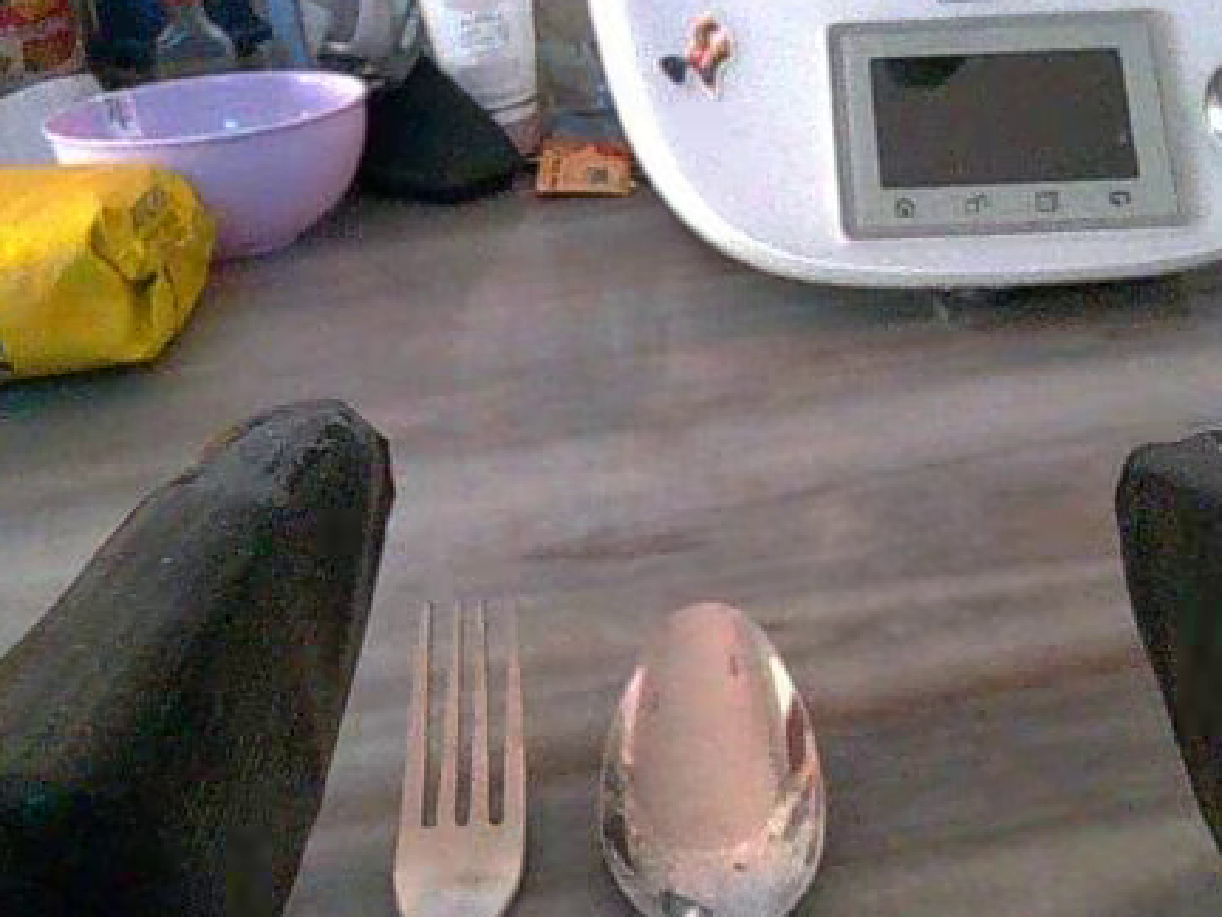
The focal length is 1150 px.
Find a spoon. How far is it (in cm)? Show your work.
Location: (711, 788)
Endpoints: (601, 850), (821, 850)
Span in the image = 821 − 601 = 220 px
Physical span ≈ 3.8 cm
Distance = focal length × physical span / span in the image = 1150 × 3.8 / 220 = 19.9 cm
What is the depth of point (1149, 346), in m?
0.38
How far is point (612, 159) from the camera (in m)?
0.59
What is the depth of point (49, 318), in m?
0.36
